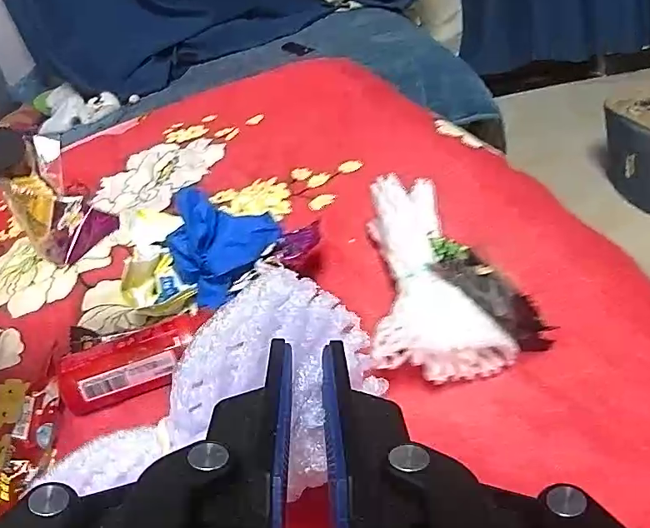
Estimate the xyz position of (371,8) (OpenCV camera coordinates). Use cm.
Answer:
(13.8, -72.9, 133.5)

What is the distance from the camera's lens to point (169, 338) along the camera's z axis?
0.26 meters

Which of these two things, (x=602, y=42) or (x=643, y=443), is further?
(x=602, y=42)

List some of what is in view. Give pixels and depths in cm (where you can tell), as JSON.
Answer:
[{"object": "black wrapper", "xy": [489, 293], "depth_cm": 21.5}, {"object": "blue bag", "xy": [219, 240], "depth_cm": 29.5}, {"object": "white foam net", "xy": [260, 342]}, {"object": "red wrapper", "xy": [122, 372], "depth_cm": 25.0}]

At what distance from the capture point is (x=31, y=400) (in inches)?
9.58

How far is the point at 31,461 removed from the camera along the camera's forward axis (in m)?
0.22

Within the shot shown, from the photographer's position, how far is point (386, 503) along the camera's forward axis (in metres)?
0.07

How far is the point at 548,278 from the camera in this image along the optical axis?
0.836 ft

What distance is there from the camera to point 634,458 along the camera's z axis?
6.53 inches

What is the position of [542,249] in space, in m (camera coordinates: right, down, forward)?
(0.124, -0.007, 0.272)

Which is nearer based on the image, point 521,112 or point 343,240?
point 343,240

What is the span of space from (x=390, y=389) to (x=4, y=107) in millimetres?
1904

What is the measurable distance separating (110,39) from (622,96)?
1518mm

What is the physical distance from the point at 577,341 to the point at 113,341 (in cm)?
23.7

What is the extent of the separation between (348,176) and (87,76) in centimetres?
134.0

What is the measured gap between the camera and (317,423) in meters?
0.12

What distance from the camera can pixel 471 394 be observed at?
21.4 centimetres

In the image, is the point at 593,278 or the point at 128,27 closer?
the point at 593,278
